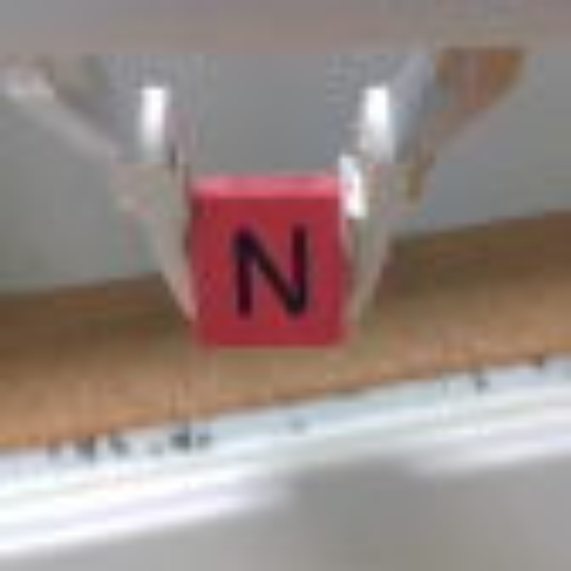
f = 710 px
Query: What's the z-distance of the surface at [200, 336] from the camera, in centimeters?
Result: Approximately 16.6 cm
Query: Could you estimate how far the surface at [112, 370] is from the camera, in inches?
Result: Approximately 11.5 in
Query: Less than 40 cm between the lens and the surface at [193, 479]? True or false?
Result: True
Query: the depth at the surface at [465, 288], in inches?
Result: Approximately 13.3 in
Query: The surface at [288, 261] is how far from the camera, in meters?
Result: Approximately 0.160 m
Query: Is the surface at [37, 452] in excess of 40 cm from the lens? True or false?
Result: False
